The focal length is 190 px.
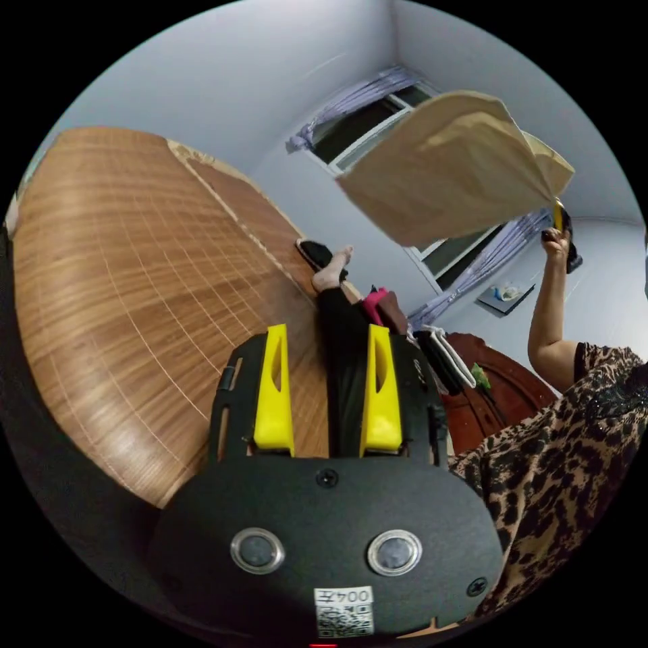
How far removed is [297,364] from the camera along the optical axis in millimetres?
553

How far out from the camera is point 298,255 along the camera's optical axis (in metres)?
1.182

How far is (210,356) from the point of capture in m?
0.345

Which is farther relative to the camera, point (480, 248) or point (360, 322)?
point (480, 248)

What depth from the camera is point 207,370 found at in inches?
12.61

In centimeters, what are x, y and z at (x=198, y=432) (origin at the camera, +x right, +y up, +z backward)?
(-21.2, -16.5, -24.2)

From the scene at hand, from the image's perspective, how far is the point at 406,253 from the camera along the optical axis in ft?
7.884

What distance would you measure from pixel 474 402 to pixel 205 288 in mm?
1608

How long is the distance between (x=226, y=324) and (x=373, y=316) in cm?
76.8

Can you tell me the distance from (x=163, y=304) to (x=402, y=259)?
2.713 meters

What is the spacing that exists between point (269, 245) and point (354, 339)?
666mm

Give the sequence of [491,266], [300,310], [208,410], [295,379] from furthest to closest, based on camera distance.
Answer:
[491,266] > [300,310] > [295,379] > [208,410]

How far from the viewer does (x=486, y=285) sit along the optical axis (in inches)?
85.18

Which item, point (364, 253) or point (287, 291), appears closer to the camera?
point (287, 291)

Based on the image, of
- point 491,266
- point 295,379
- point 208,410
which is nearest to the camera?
point 208,410

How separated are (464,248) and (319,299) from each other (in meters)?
2.741

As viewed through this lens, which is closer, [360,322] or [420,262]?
[360,322]

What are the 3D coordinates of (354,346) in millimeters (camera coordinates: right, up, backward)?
(100, -57, -709)

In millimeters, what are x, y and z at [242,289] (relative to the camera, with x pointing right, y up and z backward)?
(-267, 130, -555)

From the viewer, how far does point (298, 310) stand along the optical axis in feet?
2.487

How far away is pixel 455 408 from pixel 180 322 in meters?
1.534

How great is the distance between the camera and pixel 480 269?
2.108 metres

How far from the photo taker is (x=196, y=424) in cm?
24.9
